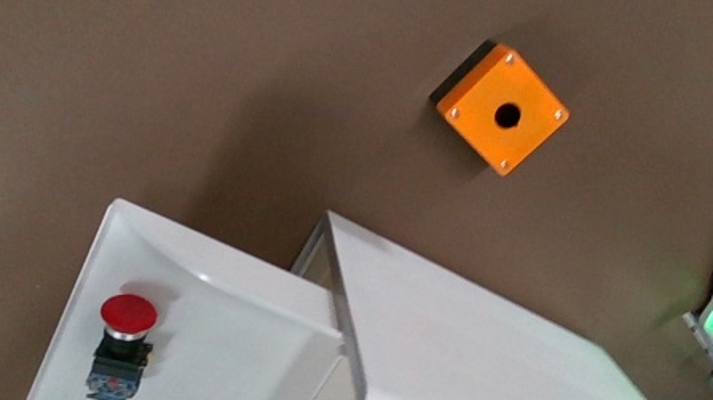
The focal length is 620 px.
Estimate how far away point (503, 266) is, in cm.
63.4
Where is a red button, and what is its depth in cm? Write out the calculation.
Pixel: (131, 316)
Opposite edges: (101, 314), (157, 314)
Apparent size = 157 - 101 = 56 px
Physical size ≈ 3.7 cm
Distance from the camera = focal length * physical size / apparent size = 620 * 3.7 / 56 = 41.0 cm
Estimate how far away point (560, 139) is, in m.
0.574
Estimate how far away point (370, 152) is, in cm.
56.9
